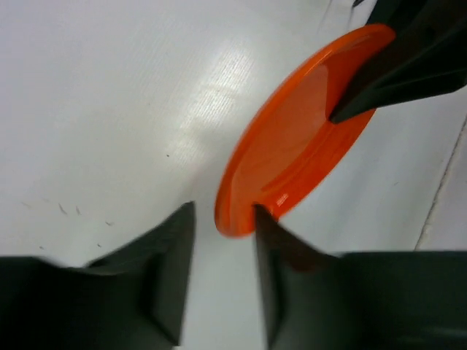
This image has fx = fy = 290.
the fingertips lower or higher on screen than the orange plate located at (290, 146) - Lower.
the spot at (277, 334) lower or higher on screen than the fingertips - Lower.
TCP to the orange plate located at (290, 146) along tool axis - 2.1 inches.
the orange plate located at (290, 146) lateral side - Right.
